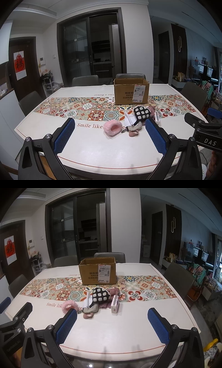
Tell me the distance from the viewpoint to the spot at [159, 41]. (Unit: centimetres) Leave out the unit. 266.6
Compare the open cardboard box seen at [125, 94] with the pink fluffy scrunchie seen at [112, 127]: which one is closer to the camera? pink fluffy scrunchie
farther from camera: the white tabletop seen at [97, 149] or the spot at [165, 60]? spot at [165, 60]
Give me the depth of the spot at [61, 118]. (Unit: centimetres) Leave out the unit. 49.0
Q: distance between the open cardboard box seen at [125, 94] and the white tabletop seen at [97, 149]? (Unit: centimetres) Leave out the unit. 37.7
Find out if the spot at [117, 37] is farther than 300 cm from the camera No.
